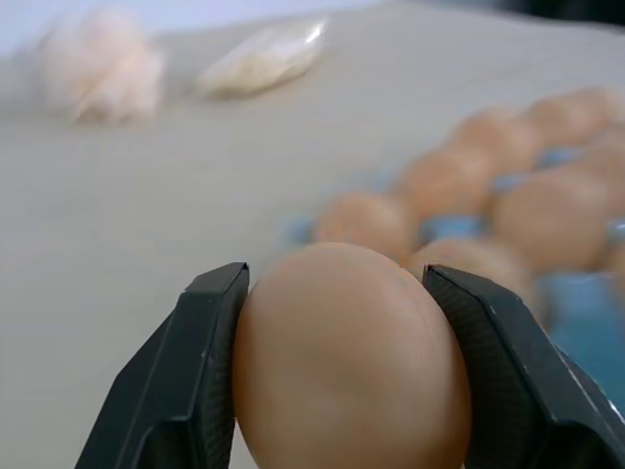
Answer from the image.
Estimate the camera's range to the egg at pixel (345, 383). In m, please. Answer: 0.069 metres
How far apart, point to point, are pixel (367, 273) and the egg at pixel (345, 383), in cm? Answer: 1.9 centimetres
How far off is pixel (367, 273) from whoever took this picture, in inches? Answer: 3.1 inches
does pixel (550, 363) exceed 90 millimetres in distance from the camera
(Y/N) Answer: N
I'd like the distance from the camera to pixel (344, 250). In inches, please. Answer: 3.4 inches
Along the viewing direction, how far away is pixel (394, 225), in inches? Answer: 7.0 inches
